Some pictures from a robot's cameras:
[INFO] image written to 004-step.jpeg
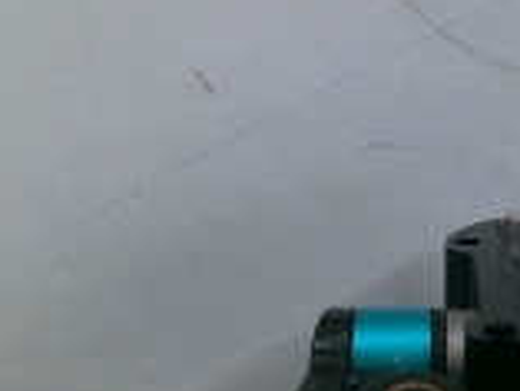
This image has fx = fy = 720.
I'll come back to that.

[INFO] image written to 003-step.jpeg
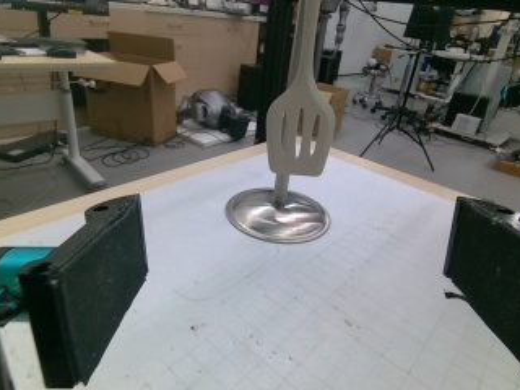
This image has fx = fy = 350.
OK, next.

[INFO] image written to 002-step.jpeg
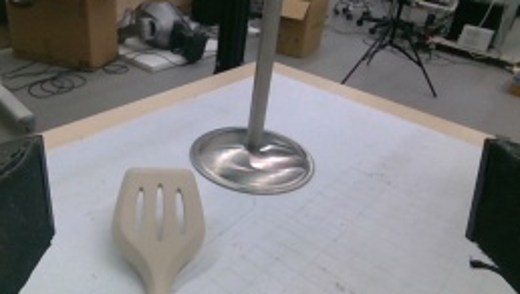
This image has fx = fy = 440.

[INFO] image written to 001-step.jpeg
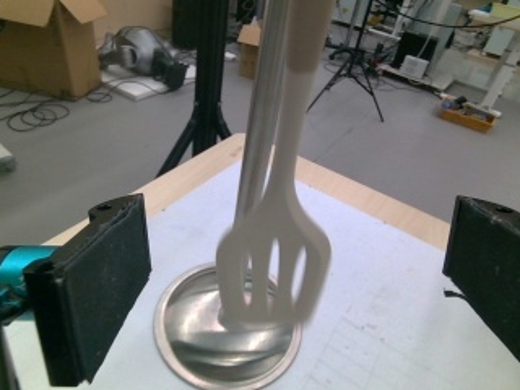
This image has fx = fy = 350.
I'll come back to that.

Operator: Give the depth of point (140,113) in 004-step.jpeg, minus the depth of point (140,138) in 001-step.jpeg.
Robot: -65.4 in
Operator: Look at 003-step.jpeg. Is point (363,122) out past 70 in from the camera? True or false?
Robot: true
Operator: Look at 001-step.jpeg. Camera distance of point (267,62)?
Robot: about 7.7 in
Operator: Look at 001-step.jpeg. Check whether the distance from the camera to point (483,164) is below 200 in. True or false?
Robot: true
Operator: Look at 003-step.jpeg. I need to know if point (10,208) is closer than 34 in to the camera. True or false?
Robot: false
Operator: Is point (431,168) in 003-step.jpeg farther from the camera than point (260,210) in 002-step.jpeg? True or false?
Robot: true
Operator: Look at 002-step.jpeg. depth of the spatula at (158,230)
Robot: about 15.5 in
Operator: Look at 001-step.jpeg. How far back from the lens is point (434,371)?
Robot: about 13.7 in
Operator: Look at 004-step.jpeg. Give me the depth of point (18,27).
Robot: about 5.3 in
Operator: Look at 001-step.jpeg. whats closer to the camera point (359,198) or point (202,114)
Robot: point (359,198)
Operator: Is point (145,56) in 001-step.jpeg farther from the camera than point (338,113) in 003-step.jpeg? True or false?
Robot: false
